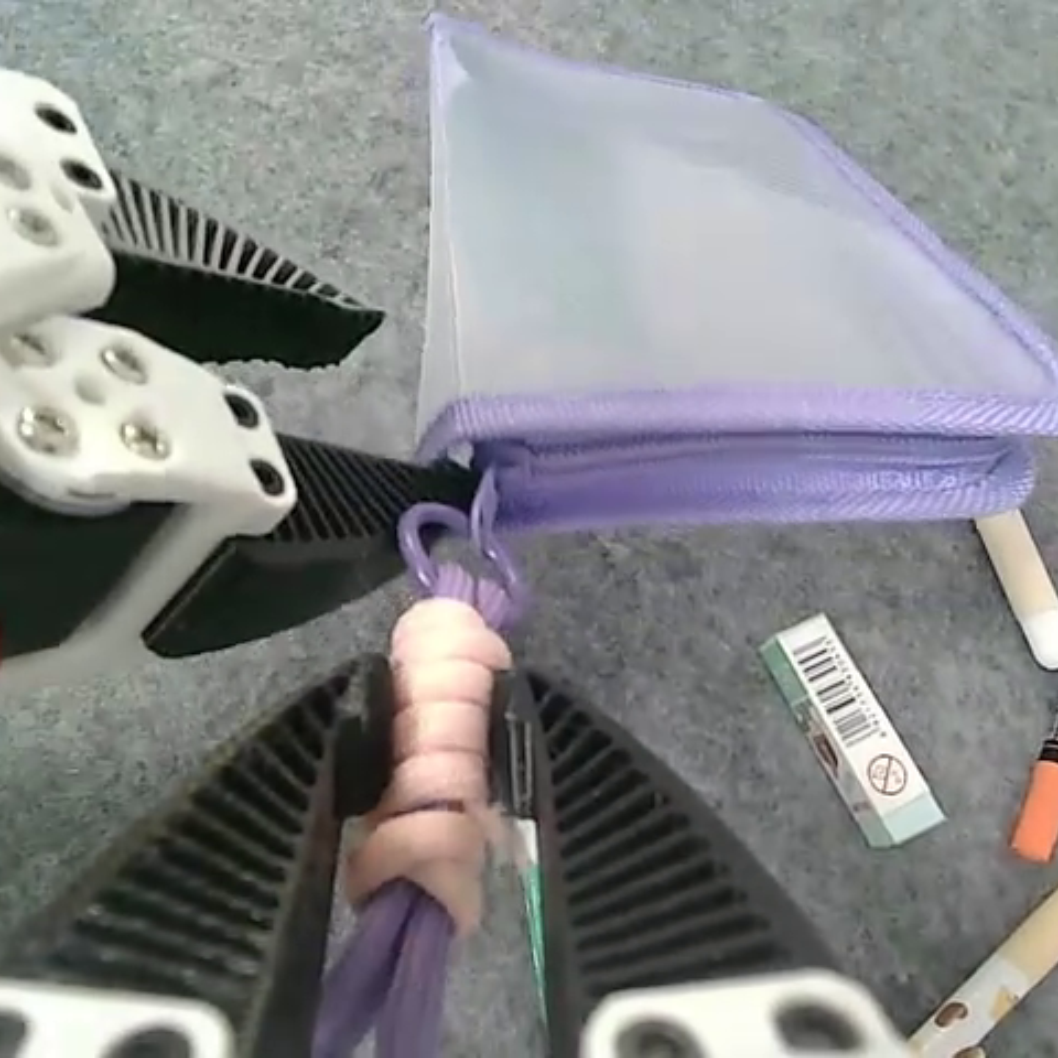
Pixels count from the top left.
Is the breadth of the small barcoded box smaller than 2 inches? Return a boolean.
true
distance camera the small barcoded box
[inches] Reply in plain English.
Looks like 10.0 inches.
